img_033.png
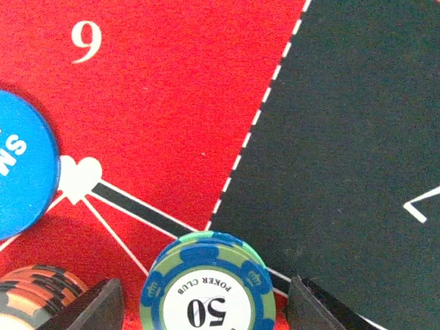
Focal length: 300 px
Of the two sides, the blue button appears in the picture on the left.
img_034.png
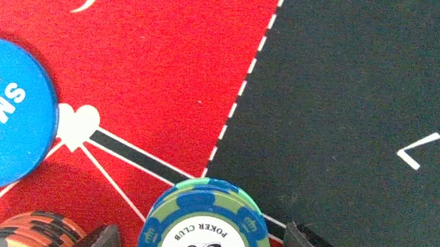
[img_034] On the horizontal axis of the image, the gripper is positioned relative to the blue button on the right.
